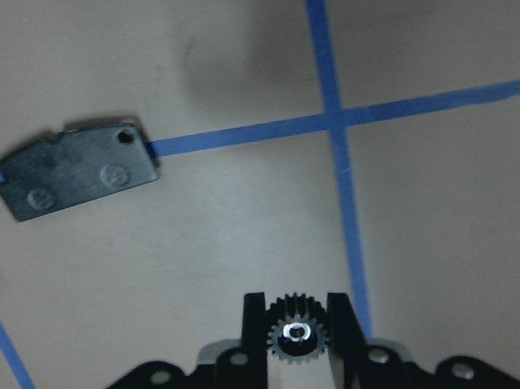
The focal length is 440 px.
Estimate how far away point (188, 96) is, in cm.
23.9
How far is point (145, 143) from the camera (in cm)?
24.8
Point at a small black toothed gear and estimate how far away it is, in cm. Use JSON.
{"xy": [298, 339], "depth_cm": 14.6}
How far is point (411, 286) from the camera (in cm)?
29.3
